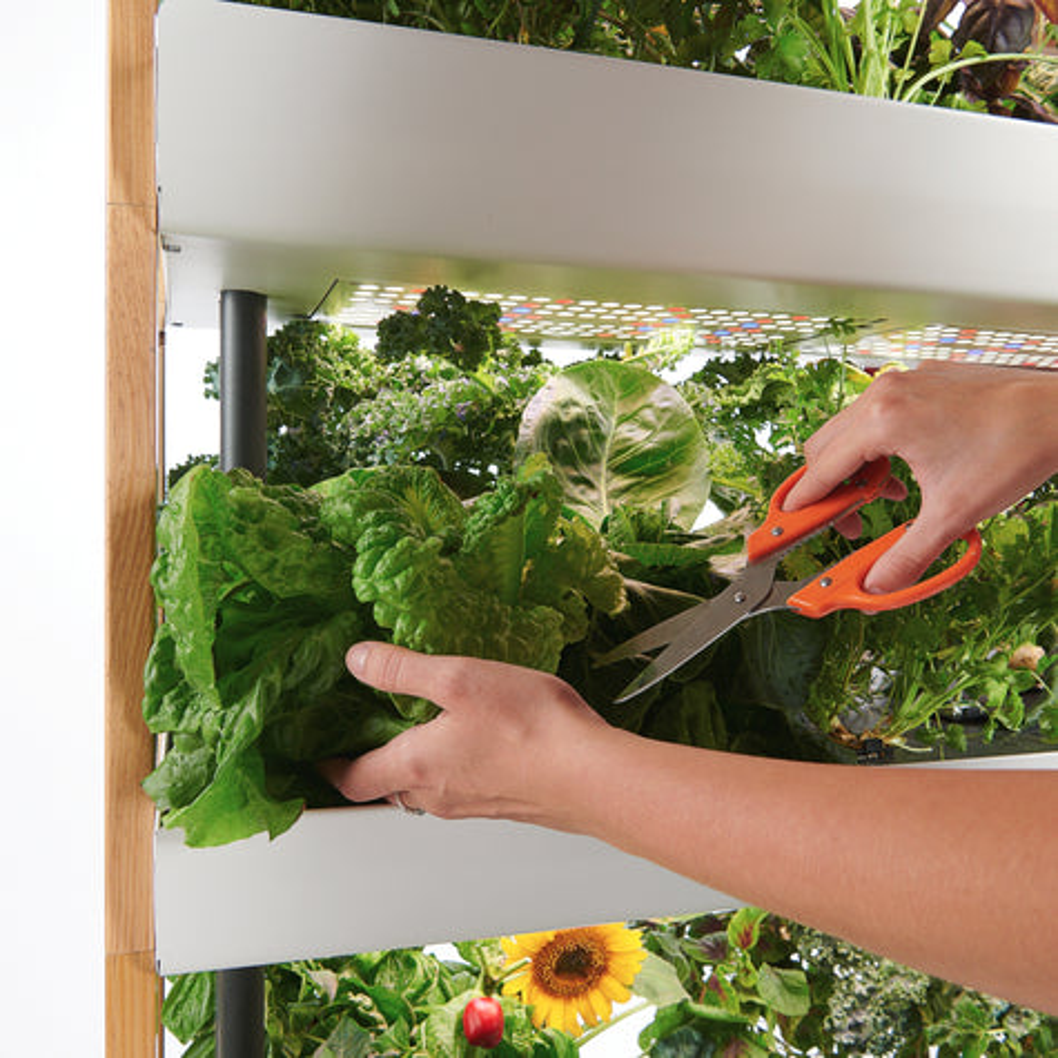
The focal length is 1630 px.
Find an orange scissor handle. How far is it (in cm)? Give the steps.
Location: (856, 571)
Endpoints: (787, 602), (978, 555)
Apparent size = √((978 - 787)² + (602 - 555)²) = 197 px
Actual size ≈ 9.8 cm
Distance from the camera = focal length · actual size / apparent size = 1630 · 9.8 / 197 = 81.1 cm
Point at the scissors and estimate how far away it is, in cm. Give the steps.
Location: (787, 595)
Endpoints: (595, 662), (974, 529)
Apparent size = √((974 - 595)² + (662 - 529)²) = 402 px
Actual size ≈ 20.3 cm
Distance from the camera = focal length · actual size / apparent size = 1630 · 20.3 / 402 = 82.3 cm
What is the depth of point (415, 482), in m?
0.814
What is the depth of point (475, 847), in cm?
83.6
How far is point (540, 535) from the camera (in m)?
0.804
